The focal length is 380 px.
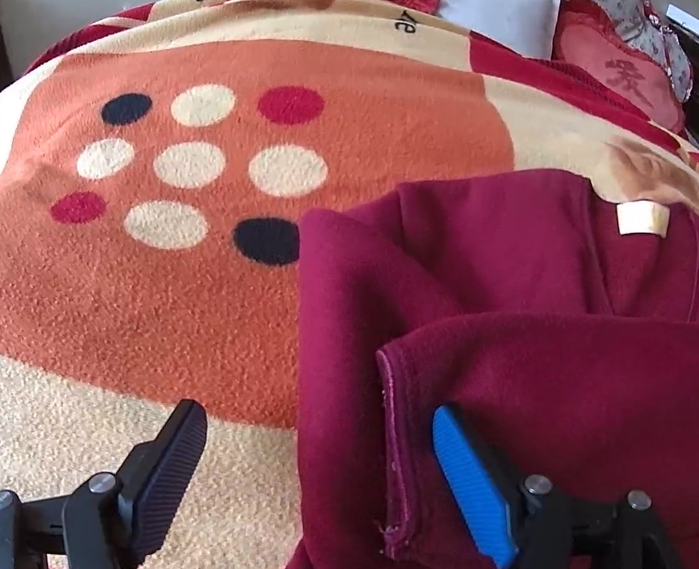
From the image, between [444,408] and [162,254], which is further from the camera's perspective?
[162,254]

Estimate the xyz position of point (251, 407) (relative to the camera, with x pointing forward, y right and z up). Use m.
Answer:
(0.131, -0.036, -0.045)

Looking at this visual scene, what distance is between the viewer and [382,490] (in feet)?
0.329

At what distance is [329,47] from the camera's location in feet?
0.744

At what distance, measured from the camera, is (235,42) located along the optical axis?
0.225 m

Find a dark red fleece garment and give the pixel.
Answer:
(551, 329)

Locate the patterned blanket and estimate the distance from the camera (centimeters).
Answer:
(160, 267), 15.2 centimeters

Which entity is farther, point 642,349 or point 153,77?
point 153,77

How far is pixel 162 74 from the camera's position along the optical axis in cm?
20.2

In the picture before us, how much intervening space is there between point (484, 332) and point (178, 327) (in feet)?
0.379

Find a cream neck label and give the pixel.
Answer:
(642,219)

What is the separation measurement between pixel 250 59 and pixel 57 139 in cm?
13.8

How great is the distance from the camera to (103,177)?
0.171 m

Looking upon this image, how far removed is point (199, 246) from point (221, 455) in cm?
9.3

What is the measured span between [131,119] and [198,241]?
103mm

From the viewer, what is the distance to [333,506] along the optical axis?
9.5 centimetres

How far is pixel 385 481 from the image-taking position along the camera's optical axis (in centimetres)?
10.2

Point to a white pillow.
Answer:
(501,4)

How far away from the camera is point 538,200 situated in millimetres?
162

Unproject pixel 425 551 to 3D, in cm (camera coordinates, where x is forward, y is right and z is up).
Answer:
(8.9, 2.4, -7.6)

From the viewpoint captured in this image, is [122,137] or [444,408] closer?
[444,408]
